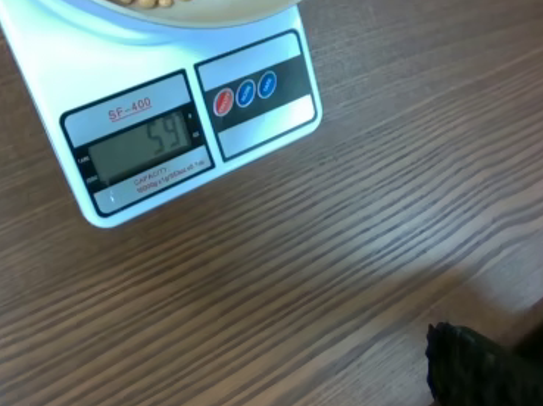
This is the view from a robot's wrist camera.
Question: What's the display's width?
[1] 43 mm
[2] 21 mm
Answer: 2

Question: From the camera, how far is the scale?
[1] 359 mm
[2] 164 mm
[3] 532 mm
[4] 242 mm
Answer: 4

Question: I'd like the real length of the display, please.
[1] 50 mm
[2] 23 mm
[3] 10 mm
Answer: 1

